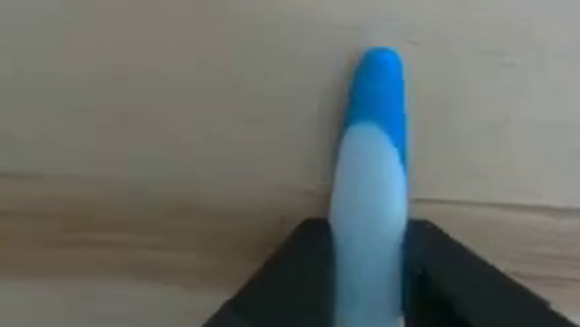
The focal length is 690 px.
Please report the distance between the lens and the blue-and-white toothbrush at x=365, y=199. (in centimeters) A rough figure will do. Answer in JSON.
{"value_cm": 11}

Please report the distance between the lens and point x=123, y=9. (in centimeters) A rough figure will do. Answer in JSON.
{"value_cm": 10}

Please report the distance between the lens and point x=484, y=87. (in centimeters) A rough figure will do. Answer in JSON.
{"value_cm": 11}

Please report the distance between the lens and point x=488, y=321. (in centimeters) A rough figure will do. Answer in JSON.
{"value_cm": 7}

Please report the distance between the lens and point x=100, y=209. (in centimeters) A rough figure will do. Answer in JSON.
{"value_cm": 10}

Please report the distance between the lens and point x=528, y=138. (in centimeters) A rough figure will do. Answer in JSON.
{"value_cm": 12}

